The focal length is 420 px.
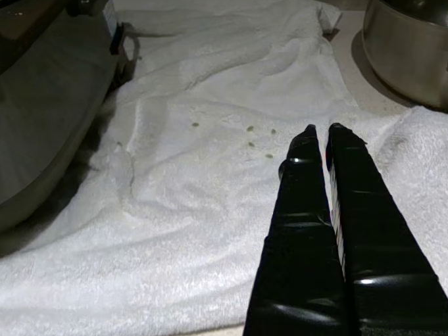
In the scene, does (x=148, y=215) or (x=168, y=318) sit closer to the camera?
(x=168, y=318)

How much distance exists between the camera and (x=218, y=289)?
331 mm

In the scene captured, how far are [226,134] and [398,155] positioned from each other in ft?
0.624

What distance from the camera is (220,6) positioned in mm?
647

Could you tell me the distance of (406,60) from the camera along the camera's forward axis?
1.449ft

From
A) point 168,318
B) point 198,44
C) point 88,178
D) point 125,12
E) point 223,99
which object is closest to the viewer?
point 168,318

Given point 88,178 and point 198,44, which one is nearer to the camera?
point 88,178

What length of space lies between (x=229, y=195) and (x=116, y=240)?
3.99 inches

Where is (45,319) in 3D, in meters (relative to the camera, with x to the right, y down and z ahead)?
(-0.124, 0.108, 0.332)

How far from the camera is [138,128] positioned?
47.3 cm

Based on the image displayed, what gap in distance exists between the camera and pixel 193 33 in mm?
599

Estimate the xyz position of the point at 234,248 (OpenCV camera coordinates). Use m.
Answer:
(0.011, 0.066, 0.356)

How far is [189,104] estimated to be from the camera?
0.497 meters

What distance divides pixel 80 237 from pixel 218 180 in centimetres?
12.5

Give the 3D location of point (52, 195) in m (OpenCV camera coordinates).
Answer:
(-0.152, 0.025, 0.423)

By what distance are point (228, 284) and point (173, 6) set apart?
48.0 centimetres

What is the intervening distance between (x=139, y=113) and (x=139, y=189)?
4.35 inches

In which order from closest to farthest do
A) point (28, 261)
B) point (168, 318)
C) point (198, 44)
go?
point (168, 318), point (28, 261), point (198, 44)

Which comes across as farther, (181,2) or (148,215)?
(181,2)

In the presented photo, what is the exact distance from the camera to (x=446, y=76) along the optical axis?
421mm

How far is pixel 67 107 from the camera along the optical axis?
38.3 cm

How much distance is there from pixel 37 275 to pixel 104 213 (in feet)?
0.223

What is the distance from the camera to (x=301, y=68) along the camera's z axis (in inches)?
21.16
